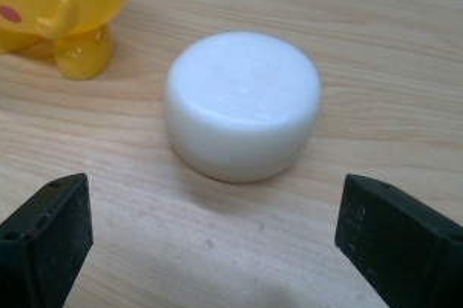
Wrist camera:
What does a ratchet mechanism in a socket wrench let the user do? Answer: It lets the user keep turning a fastener one way by swinging the handle back and forth without lifting the wrench off.
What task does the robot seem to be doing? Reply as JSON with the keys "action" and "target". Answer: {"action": "reaching to grasp", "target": "white round object"}
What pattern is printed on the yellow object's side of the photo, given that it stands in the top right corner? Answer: It's in the top left corner, not the right.
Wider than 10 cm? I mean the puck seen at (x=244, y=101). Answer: no
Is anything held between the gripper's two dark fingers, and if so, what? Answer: Nothing; the gripper is empty.
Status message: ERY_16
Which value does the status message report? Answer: The status message reports ERY_16.
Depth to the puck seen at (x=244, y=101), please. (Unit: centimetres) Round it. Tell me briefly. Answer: 13 cm.
